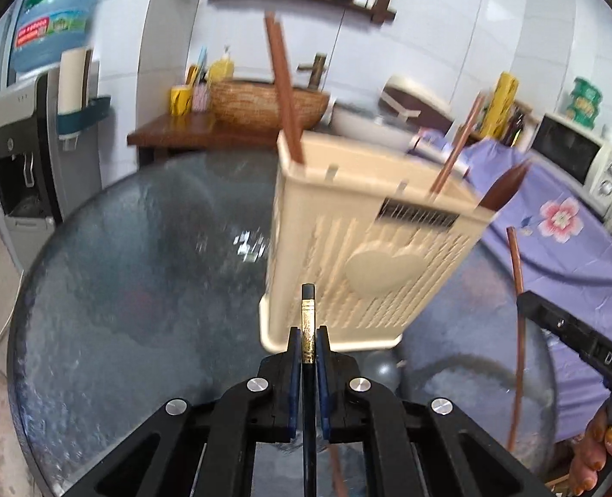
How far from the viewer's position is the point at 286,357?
0.314ft

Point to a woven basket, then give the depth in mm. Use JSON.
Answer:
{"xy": [263, 102], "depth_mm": 620}

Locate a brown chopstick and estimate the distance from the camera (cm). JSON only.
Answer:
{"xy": [517, 269], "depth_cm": 14.3}

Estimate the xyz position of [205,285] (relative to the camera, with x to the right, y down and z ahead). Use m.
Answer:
(-0.101, 0.036, 0.249)

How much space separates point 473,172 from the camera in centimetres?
71.3

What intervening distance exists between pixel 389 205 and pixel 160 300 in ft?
0.71

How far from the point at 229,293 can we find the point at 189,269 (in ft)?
0.18

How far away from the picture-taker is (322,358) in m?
0.09

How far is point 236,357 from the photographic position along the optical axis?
197 mm

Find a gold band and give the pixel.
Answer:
(308, 321)

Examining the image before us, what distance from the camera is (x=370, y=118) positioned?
664mm

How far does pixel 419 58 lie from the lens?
0.86m

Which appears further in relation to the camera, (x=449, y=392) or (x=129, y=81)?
(x=129, y=81)

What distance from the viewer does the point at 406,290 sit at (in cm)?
17.8

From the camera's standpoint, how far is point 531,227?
601 millimetres

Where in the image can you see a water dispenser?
[22,149]

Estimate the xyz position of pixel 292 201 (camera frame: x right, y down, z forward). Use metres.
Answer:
(-0.007, -0.022, 0.122)

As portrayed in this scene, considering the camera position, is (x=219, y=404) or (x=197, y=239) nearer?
(x=219, y=404)

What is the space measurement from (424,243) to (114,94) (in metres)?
0.90

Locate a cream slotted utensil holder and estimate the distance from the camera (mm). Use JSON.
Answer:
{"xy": [366, 252], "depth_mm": 145}

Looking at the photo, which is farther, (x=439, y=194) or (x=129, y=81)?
(x=129, y=81)

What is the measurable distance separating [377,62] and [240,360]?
3.878 ft

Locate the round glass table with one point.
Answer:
(138, 286)
